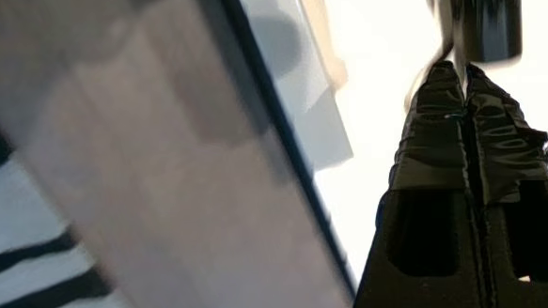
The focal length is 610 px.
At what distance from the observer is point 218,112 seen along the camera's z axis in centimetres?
70.2

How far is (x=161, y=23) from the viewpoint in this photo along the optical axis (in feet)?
2.161

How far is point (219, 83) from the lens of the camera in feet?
2.271

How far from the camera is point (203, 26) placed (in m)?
0.663

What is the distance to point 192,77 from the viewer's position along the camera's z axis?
68.4cm

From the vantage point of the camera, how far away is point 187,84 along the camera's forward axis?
688mm

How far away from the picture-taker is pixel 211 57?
676 mm
